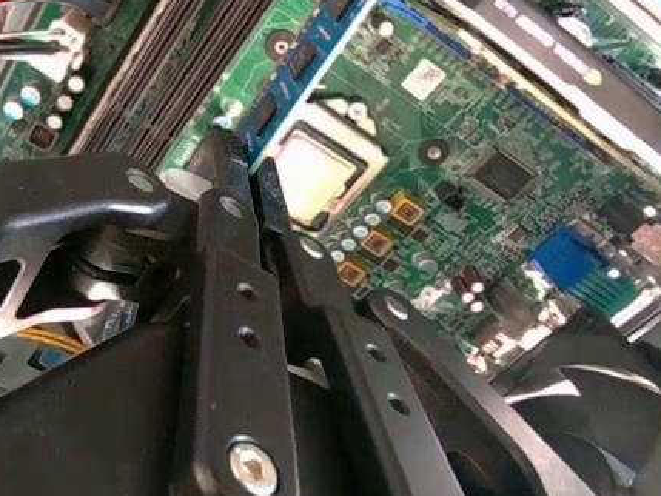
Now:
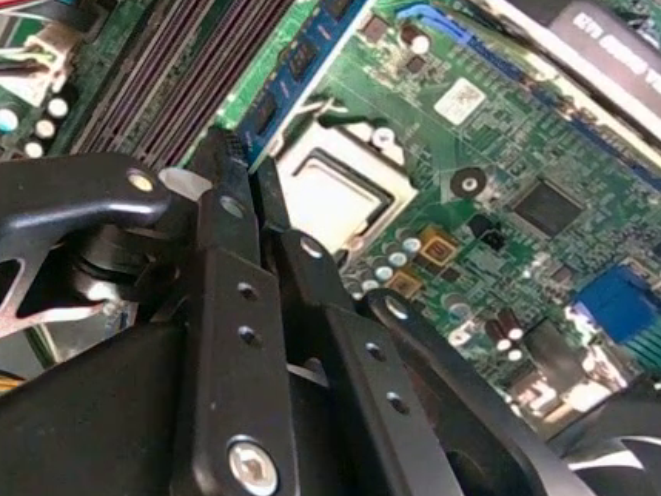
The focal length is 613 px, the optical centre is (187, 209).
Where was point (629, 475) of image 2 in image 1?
[567, 402]
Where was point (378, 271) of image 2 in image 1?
[355, 231]
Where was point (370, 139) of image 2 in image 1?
[346, 112]
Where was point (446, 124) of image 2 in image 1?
[412, 99]
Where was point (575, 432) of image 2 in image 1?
[522, 365]
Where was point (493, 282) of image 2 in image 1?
[458, 242]
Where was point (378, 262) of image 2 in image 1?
[355, 223]
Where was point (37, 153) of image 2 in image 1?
[57, 124]
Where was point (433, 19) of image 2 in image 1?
[397, 7]
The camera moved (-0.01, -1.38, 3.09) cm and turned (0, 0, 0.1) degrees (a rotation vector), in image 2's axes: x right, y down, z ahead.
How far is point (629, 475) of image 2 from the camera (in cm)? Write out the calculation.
In image 1: (567, 402)
Lens distortion: too large to triangulate
Depth ~ 18.2 cm
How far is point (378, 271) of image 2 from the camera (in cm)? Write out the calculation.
In image 1: (355, 231)
Lens distortion: small
With the camera's turn undone = (355, 231) rotated by (0, 0, -0.1) degrees = (355, 231)
Parallax in y = 231 - 271 = -40 px
Pixels from centre = 231 - 209 = 22 px
Depth = (focal length * move down - pixels from centre * move ahead) / parallax = (613 * (-1.38) - 22 * 3.09) / (-40) = (-845.94 - 67.98) / (-40) = -913.92 / (-40) = 22.8 cm
